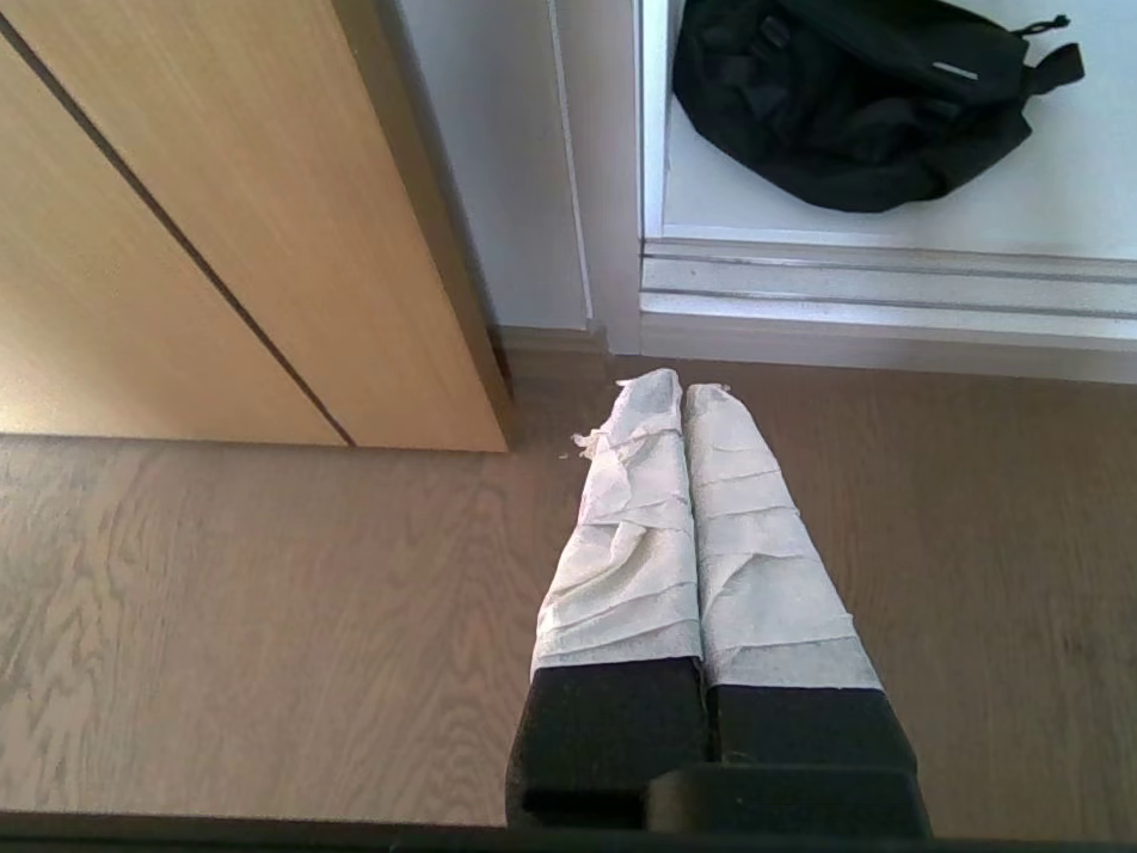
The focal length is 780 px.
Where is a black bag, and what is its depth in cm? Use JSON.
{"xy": [856, 90], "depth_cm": 76.6}
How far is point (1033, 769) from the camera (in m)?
0.646
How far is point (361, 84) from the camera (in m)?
0.355
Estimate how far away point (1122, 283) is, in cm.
75.7
